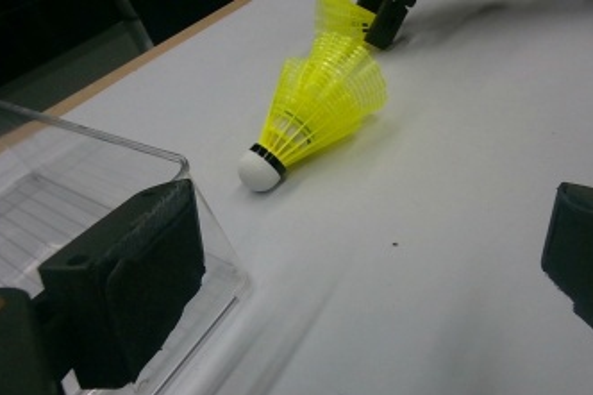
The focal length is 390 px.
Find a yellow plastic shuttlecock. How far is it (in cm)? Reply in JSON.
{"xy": [329, 86], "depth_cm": 24.3}
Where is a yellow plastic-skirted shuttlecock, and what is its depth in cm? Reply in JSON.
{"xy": [343, 18], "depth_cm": 33.2}
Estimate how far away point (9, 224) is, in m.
0.272
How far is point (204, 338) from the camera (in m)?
0.183
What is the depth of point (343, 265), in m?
0.199
